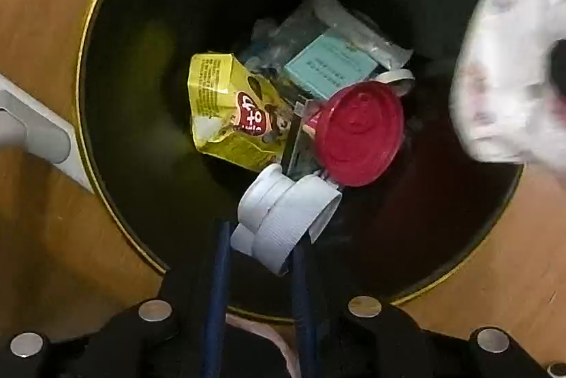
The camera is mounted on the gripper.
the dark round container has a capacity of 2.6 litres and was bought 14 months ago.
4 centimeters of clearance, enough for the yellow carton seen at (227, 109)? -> nope
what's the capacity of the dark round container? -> its capacity is 2.6 litres.
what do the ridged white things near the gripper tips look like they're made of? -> they look like they're made of plastic.
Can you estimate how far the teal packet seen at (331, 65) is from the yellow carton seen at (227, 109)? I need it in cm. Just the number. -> 9.6
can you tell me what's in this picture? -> a black gripper is reaching into a dark round bin that holds some caps, small packages and bits of clear wrapping.
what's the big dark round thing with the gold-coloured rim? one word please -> bin
